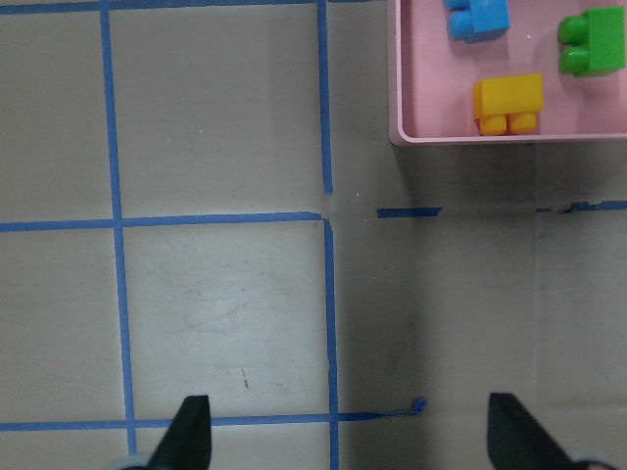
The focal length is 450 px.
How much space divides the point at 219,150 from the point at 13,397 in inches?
14.92

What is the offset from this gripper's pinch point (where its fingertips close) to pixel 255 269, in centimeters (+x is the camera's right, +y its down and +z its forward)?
(-8.2, -2.0, 36.1)

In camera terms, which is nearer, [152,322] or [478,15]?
[478,15]

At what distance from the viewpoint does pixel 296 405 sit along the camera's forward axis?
1.750 feet

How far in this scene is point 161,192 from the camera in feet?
1.69

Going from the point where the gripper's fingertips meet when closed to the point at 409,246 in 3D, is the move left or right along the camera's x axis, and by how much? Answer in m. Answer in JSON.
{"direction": "right", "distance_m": 0.095}

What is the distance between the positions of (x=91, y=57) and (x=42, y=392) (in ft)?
1.28

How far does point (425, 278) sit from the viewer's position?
52.2cm

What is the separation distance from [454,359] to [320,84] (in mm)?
350

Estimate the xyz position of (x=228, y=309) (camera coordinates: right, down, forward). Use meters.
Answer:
(-0.101, 0.084, 0.524)

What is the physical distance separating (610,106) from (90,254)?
2.001 ft

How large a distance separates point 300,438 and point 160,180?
341 mm

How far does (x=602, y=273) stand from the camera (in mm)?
522

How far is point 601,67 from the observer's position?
18.48 inches

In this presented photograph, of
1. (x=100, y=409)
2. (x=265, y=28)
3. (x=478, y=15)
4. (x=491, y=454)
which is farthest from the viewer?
(x=100, y=409)

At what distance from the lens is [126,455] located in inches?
21.16

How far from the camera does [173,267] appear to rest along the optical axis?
52.1 centimetres

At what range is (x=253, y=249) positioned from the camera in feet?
1.70

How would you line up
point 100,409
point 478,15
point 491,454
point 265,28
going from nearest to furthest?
point 491,454
point 478,15
point 265,28
point 100,409

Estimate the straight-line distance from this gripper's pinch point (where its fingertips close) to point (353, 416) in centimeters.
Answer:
40.6

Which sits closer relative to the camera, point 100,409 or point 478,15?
point 478,15

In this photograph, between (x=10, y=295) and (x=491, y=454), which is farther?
(x=10, y=295)

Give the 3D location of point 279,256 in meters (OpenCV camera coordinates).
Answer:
(-0.042, 0.022, 0.520)

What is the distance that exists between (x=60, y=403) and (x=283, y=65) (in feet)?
1.54

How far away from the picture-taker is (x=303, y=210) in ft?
1.69

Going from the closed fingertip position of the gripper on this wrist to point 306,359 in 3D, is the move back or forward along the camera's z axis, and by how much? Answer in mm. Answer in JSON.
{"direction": "forward", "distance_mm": 369}

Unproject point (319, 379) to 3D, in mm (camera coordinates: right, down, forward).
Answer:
(4, 167, 531)
